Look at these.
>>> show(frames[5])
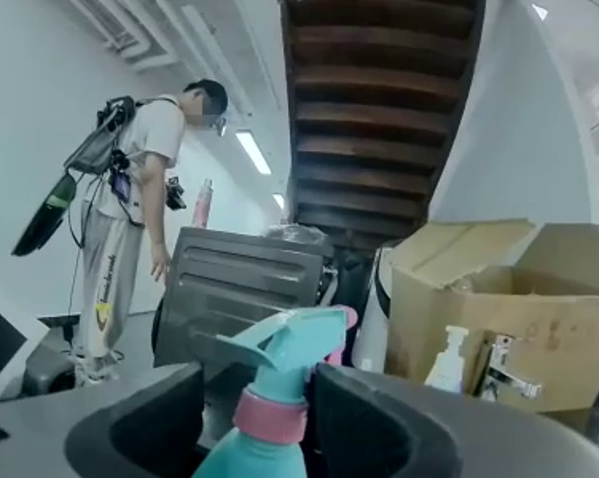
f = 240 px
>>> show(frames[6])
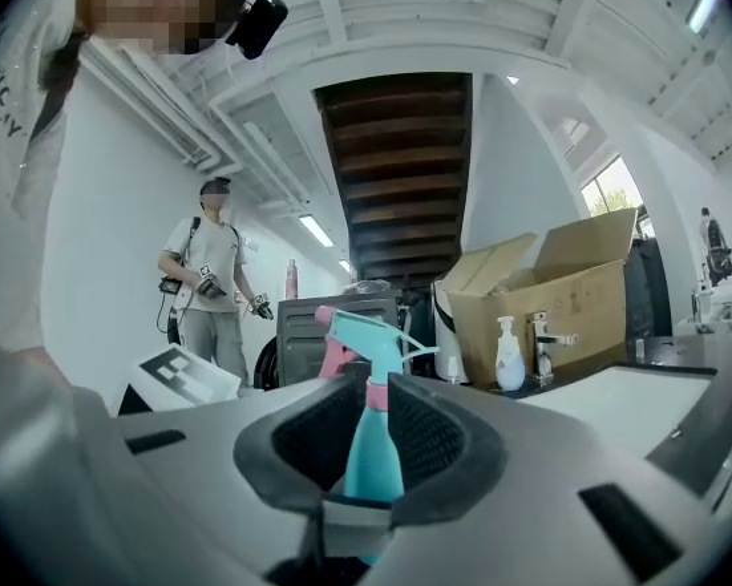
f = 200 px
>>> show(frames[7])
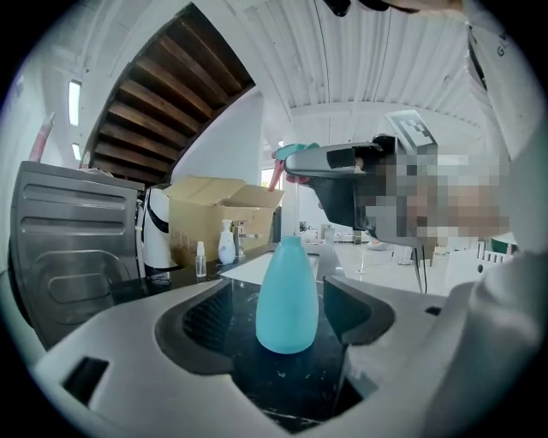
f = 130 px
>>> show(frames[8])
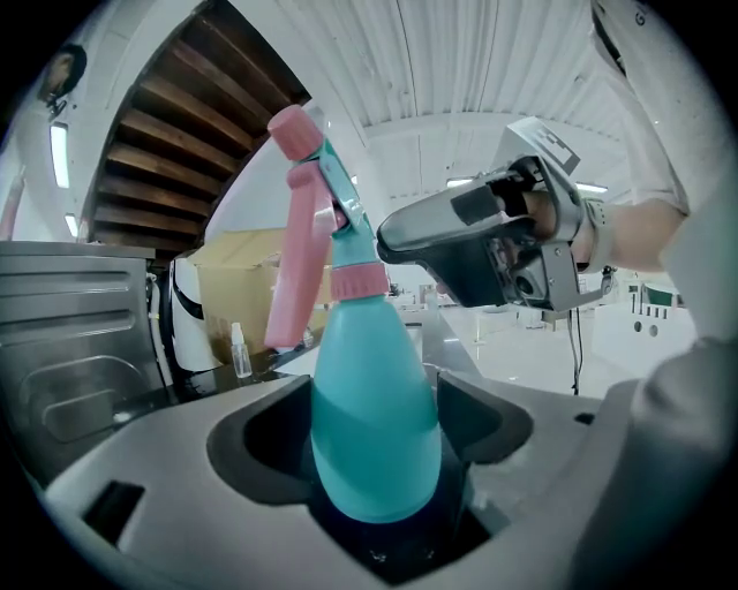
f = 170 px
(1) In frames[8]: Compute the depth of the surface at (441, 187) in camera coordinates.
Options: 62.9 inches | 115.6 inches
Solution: 115.6 inches
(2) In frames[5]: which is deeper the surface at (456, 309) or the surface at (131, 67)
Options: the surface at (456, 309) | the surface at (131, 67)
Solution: the surface at (131, 67)
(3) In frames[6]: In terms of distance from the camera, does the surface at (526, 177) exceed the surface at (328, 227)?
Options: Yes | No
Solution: No
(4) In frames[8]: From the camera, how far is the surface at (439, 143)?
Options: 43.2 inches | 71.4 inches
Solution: 71.4 inches
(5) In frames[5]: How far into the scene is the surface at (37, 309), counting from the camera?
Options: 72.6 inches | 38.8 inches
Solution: 38.8 inches
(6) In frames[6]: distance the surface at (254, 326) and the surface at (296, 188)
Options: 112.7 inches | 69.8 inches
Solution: 69.8 inches
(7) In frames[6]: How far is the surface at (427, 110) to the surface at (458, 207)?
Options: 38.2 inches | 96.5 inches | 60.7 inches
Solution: 38.2 inches
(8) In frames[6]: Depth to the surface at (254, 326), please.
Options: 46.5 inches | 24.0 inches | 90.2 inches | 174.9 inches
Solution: 90.2 inches
